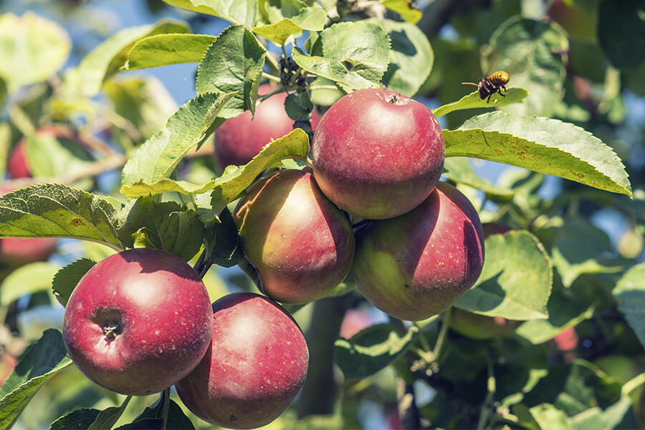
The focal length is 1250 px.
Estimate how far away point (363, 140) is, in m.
0.603
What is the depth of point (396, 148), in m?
0.601
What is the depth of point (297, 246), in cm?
61.9
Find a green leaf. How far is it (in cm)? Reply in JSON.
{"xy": [539, 149], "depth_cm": 62.1}
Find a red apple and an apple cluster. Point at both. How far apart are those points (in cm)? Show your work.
Red apple: at (138, 321), depth ≈ 57.9 cm
Apple cluster: at (286, 259), depth ≈ 62.2 cm
Difference in the image plane ≈ 7.1 cm
Depth difference = 62.2 - 57.9 = 4.3 cm
Straight-line distance = √(difference in the image plane² + depth difference²) = √(7.1² + 4.3²) = 8.3 cm
